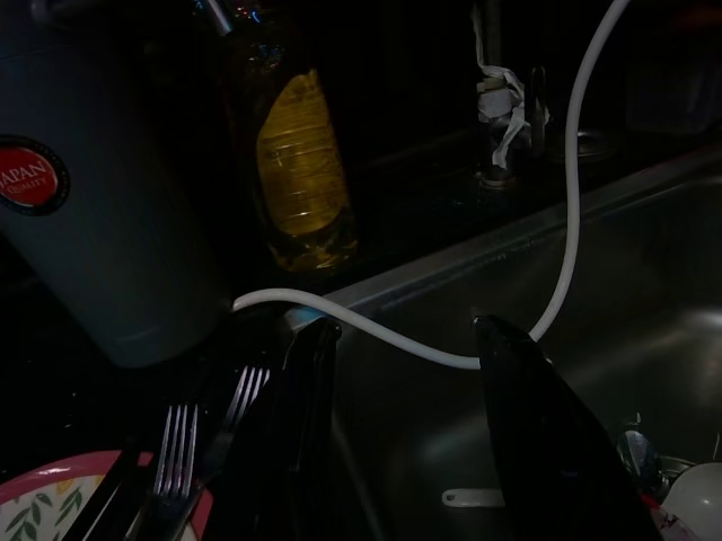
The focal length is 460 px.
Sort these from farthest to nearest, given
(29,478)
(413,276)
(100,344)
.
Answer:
1. (413,276)
2. (100,344)
3. (29,478)

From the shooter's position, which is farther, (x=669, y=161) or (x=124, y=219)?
(x=669, y=161)

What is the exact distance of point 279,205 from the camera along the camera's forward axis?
404mm

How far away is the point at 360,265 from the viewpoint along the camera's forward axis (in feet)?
1.393

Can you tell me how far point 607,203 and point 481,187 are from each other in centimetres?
12.5

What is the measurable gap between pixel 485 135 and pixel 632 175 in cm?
16.5

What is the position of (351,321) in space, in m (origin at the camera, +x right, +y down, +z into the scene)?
(-0.011, 0.043, 0.385)

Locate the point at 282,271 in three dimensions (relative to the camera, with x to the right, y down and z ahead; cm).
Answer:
(-7.7, 0.1, 42.8)

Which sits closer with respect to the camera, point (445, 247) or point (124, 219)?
point (124, 219)

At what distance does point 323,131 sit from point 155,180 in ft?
0.460

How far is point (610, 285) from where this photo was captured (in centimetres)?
48.8

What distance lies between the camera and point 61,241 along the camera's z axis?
11.15 inches

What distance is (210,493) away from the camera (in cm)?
22.7

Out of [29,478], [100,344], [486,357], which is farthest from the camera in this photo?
[100,344]

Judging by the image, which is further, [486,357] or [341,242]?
[341,242]

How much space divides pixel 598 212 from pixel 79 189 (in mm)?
441

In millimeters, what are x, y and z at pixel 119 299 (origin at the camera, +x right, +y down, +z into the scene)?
(-168, 20, 312)

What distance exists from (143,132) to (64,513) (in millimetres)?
228

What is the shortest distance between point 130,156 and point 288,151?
0.128 m

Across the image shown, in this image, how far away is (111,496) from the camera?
231mm

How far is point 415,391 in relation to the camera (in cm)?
42.8

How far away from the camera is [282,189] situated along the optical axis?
0.398m

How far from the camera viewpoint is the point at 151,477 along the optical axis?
0.238 metres
